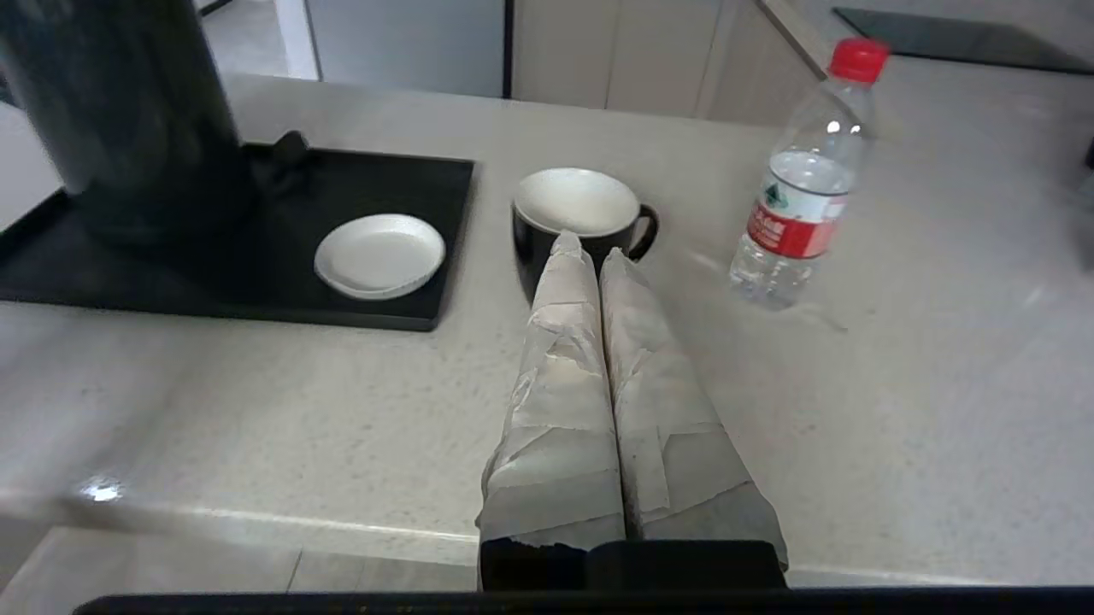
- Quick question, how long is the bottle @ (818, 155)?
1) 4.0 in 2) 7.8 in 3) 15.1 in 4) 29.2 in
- 2
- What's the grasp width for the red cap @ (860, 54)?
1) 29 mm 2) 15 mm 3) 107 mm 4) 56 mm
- 1
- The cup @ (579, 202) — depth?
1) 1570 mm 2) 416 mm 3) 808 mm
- 2
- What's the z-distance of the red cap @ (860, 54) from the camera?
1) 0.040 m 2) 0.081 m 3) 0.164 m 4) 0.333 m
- 4
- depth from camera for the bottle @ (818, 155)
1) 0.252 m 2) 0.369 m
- 2
